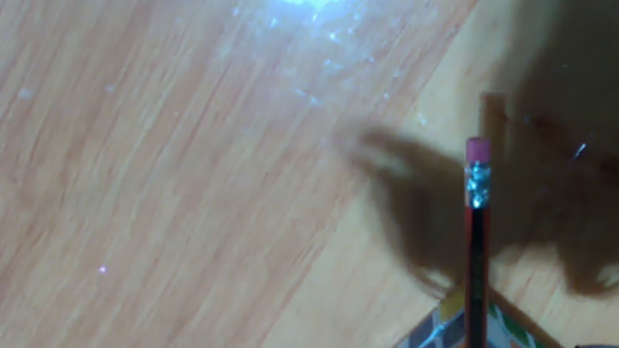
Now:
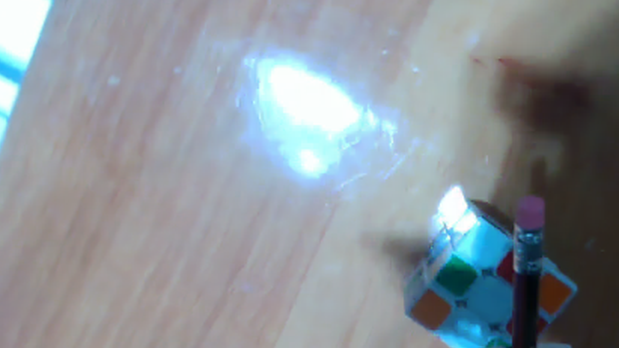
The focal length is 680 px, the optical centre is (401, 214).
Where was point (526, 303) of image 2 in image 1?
moved
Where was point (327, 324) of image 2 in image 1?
out of view
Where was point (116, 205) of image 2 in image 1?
[32, 240]
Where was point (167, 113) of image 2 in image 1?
[97, 139]
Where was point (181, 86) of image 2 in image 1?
[115, 108]
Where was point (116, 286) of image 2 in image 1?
[34, 328]
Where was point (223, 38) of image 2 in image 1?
[172, 53]
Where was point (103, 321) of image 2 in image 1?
out of view
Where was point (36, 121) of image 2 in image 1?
out of view
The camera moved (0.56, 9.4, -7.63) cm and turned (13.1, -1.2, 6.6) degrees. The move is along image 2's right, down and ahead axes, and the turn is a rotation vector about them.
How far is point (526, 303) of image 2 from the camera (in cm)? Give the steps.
In image 1: it moved, so can't triangulate
Depth by eye: about 16.3 cm
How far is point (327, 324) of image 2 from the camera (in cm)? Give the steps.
In image 1: out of view, so can't triangulate
Depth by eye: about 35.6 cm
